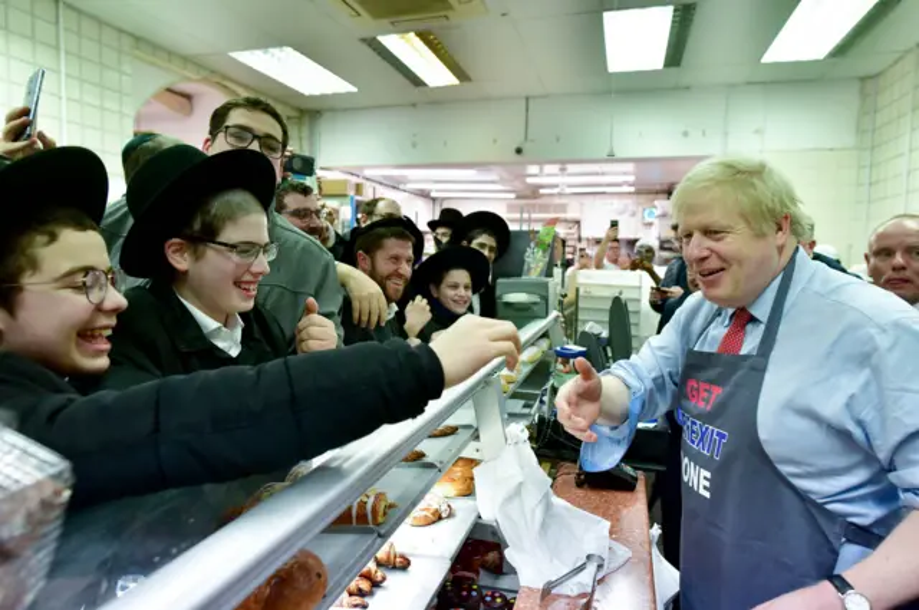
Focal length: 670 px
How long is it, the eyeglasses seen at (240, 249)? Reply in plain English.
around 17.0 cm
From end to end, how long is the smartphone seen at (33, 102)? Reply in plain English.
Probably 15.9 cm.
